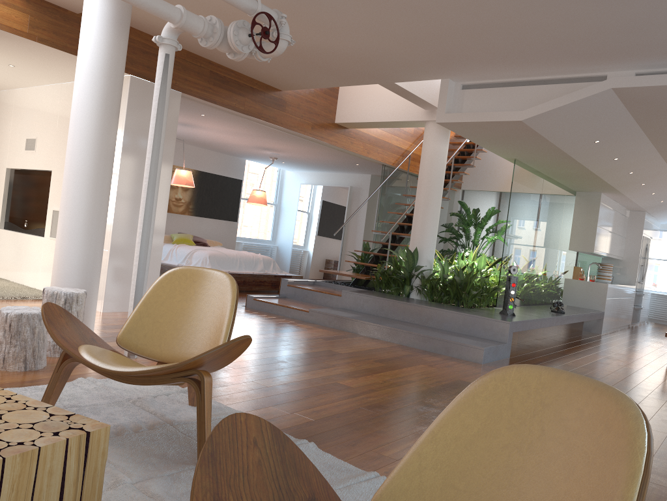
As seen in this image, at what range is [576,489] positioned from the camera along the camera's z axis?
1.09 m

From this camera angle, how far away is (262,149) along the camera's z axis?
9.86 m

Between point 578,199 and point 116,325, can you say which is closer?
point 116,325

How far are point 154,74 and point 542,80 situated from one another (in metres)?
3.73

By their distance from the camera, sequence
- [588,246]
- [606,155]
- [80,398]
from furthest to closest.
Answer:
[588,246] > [606,155] > [80,398]

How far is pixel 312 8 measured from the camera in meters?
4.44

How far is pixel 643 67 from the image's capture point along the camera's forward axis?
4.81 meters

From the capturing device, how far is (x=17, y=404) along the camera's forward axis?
4.16 feet

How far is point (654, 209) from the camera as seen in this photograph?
11098mm

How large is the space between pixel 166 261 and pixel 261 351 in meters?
4.87

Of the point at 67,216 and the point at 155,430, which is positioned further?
the point at 67,216

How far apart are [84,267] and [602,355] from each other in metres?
5.81

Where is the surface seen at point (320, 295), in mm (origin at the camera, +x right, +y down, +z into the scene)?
(-167, 558, 7227)

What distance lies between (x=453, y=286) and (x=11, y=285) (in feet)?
16.2

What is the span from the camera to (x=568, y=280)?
31.5 ft

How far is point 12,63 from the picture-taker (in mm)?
5621

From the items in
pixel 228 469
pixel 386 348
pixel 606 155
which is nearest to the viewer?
pixel 228 469

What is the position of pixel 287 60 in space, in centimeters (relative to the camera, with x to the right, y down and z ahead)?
(-47, -192, 587)

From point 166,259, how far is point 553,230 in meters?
6.03

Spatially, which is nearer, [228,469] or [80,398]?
[228,469]

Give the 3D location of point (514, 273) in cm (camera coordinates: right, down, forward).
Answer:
(204, 25, 648)

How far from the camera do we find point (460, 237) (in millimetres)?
10099

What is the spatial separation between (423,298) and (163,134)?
412 centimetres
